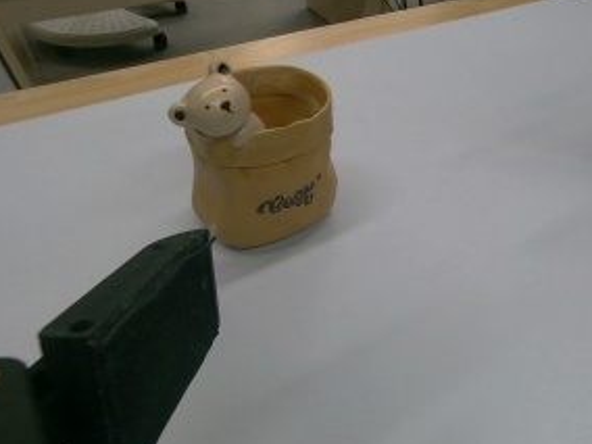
Quick check: width of the tan sack-shaped cup at pixel column 263, row 161? I need it in mm. Number only.
Answer: 73
